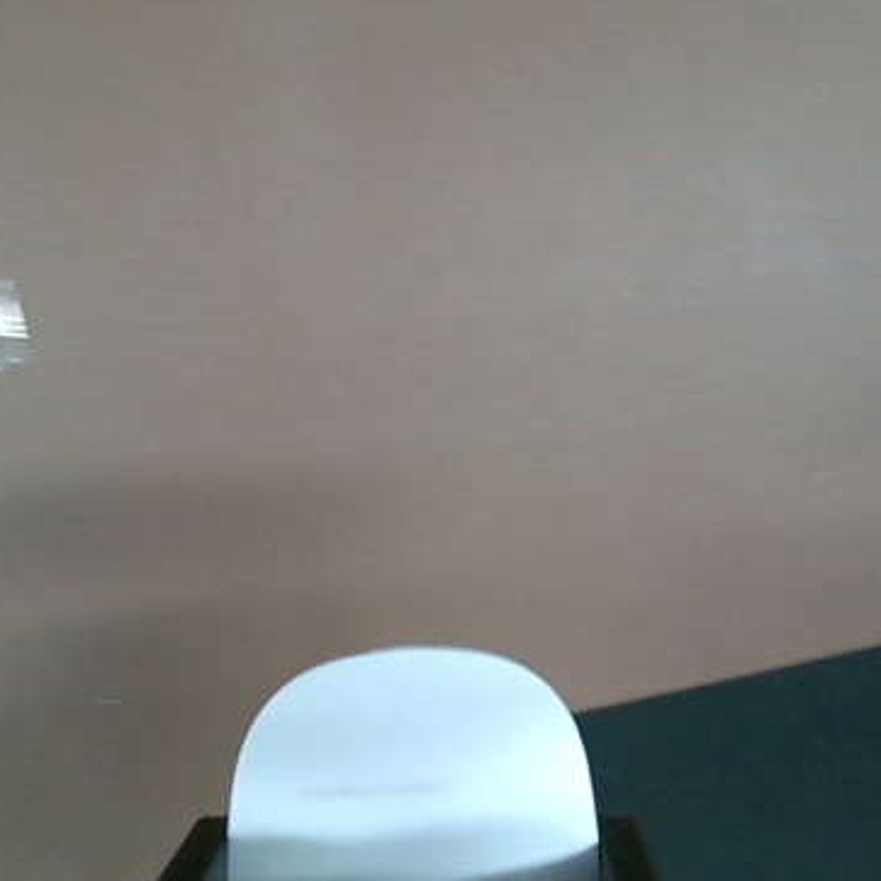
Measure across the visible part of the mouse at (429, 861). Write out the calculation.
Physical size ≈ 5.5 cm
Endpoints: (227, 861), (597, 861)
Size in pixels = 597 - 227 = 370 px
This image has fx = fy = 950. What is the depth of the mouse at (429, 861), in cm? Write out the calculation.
Distance from the camera = focal length * physical size / size in pixels = 950 * 5.5 / 370 = 14.1 cm
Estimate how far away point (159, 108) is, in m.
0.312
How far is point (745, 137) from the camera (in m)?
0.331
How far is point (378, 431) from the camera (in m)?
0.334
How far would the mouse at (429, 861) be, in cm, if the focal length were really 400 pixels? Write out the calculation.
Distance from the camera = focal length * physical size / size in pixels = 400 * 5.5 / 370 = 5.9 cm
